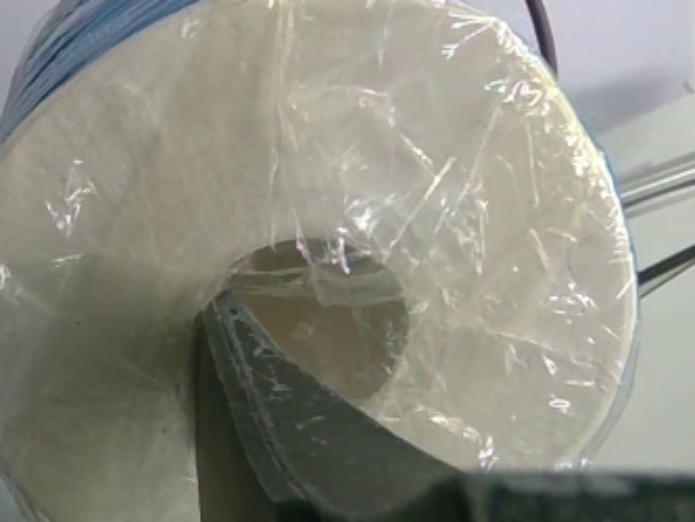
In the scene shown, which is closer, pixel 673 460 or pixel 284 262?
pixel 284 262

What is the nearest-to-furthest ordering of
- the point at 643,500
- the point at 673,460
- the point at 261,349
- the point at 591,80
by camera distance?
the point at 643,500 → the point at 261,349 → the point at 591,80 → the point at 673,460

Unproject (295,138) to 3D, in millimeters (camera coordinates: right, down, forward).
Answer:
(-7, -17, 125)

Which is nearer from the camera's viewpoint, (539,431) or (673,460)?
(539,431)

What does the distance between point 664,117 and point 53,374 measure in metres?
0.973

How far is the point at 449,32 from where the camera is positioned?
12.6 cm

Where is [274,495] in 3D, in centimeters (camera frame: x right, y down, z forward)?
(-0.6, 1.7, 6.7)

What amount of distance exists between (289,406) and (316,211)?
0.141 feet

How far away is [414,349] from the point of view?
0.144 metres

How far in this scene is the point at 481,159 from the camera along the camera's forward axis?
13.5 centimetres

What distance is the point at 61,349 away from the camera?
13.2 centimetres

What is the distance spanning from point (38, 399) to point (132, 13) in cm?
6.1

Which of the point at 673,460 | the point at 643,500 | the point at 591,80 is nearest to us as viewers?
the point at 643,500

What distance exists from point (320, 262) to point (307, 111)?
0.022 m

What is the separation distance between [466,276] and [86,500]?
0.070 metres

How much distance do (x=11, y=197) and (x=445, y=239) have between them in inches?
2.47

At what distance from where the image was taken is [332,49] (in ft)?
0.402

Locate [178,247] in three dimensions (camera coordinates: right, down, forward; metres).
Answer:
(-0.024, -0.002, 0.128)

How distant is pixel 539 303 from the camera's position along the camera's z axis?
0.478ft

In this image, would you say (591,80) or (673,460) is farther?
(673,460)

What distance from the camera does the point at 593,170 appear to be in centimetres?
13.9

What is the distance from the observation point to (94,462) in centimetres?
14.3

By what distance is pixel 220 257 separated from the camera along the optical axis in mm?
130
